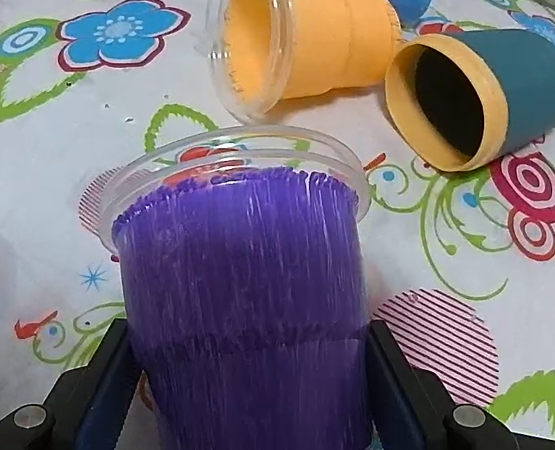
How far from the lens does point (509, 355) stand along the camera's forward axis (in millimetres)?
151

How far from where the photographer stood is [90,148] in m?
0.189

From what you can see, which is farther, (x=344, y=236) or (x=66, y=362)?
(x=66, y=362)

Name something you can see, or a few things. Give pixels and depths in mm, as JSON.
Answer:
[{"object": "table", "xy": [21, 185], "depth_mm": 173}, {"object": "purple cup", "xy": [245, 322], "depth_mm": 87}]

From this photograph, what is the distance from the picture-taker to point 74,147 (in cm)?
18.9

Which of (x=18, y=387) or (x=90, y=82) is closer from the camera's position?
(x=18, y=387)

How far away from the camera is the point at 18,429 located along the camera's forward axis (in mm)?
67

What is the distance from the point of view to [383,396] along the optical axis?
0.301ft

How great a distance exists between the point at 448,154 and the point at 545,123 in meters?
0.057

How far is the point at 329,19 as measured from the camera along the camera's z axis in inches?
6.90

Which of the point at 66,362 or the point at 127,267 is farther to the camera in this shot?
the point at 66,362

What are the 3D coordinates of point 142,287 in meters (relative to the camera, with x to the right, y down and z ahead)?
(-0.030, 0.014, 0.096)

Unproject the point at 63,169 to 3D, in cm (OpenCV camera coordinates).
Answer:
(-9.5, -2.5, 18.1)

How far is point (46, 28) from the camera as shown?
25.0cm

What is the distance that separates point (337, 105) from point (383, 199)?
0.205 feet

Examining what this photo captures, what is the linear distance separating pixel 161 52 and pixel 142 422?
0.200 metres

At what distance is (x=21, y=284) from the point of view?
14.6cm
